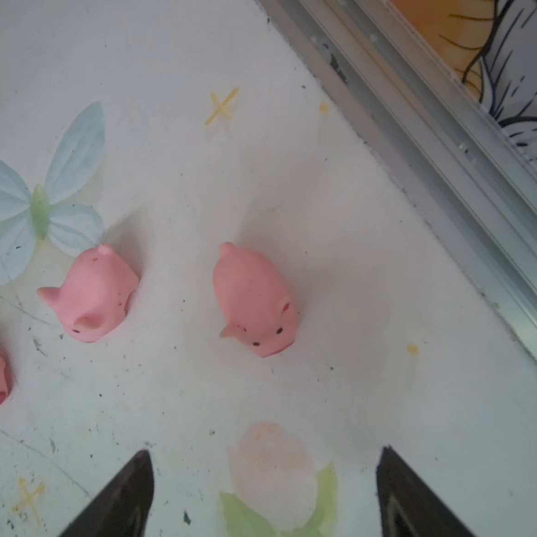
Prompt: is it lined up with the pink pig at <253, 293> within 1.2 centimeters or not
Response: No

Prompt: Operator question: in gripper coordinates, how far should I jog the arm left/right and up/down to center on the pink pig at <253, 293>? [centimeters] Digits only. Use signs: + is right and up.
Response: (-0.3, 2.9)

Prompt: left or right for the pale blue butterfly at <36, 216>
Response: left

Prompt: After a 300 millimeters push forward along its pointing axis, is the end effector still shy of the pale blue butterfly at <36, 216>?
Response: No

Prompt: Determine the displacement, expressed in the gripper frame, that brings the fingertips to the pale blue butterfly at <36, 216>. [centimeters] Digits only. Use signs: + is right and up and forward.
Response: (-13.6, 4.1, 12.5)

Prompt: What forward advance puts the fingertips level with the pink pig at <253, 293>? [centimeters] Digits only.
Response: 5.2

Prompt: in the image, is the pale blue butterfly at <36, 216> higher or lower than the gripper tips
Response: Higher

